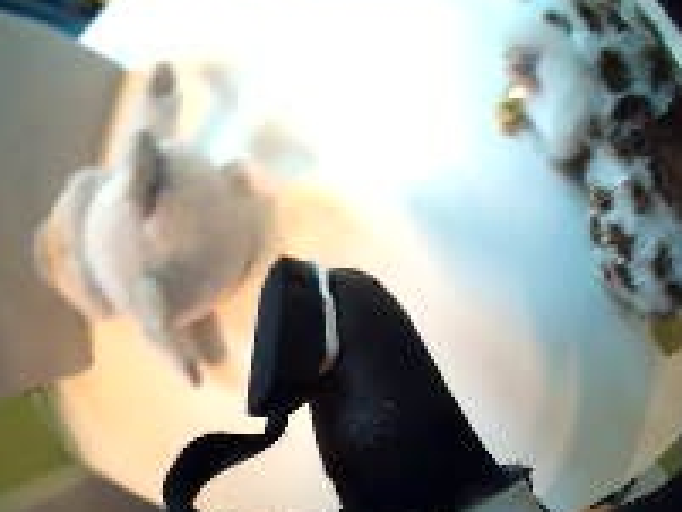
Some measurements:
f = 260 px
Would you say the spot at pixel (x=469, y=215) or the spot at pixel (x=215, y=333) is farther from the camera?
the spot at pixel (x=215, y=333)
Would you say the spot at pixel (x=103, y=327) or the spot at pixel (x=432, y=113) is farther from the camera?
the spot at pixel (x=103, y=327)
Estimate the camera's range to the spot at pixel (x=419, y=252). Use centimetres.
12 cm
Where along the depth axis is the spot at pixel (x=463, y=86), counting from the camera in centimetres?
11 cm
